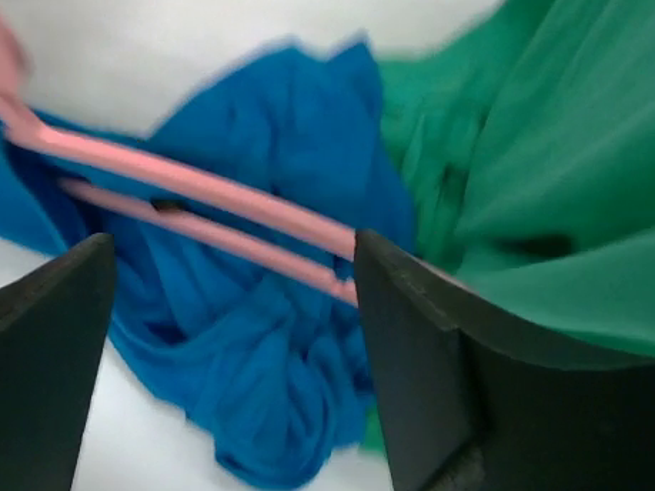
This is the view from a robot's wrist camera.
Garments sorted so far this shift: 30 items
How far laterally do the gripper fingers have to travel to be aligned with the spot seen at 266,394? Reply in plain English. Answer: My estimate is 1.3 cm right.
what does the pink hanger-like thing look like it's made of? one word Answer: Plastic
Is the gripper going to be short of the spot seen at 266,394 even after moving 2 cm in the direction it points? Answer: yes
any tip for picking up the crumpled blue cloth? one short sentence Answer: Pinch a raised fold of it and lift slowly so it doesn't drag the pink bars along.
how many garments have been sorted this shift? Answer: 30 items so far
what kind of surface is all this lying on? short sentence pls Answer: It's lying on a plain, whitish surface.
